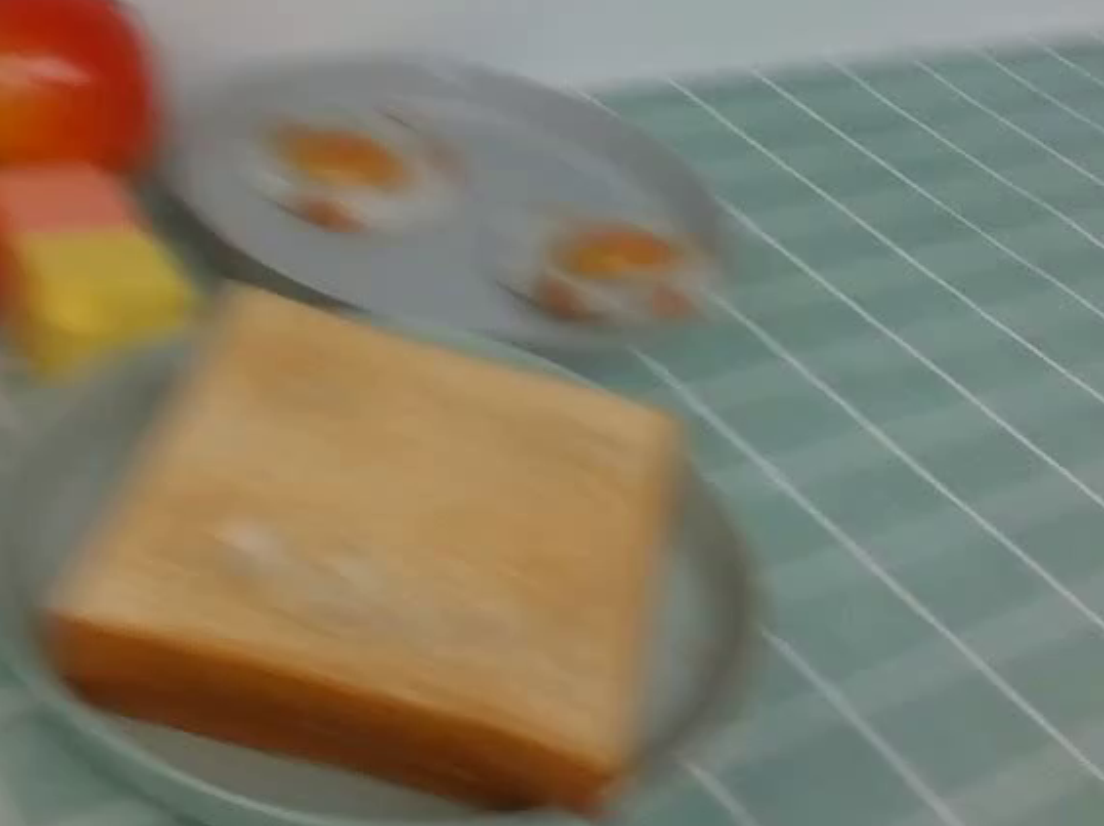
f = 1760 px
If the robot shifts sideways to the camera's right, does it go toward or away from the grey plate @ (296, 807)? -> away from
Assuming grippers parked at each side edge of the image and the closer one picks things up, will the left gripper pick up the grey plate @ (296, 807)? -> yes
